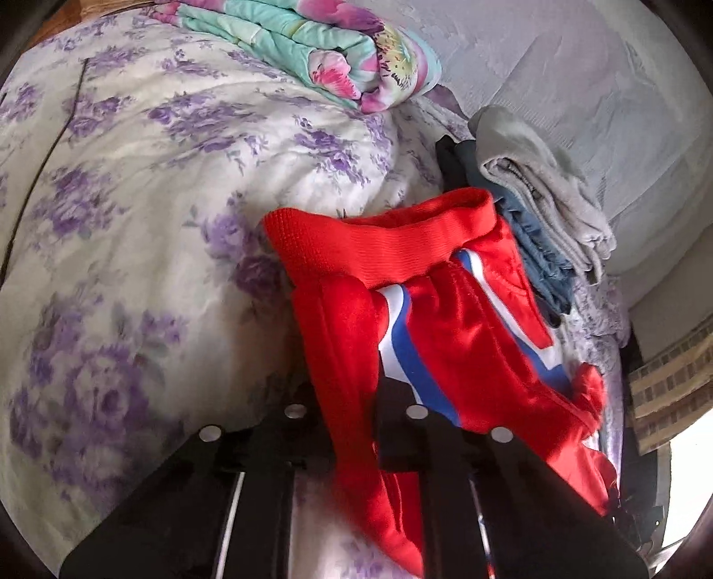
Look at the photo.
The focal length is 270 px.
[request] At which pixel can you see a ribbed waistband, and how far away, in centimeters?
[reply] (379, 240), 14 centimeters
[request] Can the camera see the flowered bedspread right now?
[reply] yes
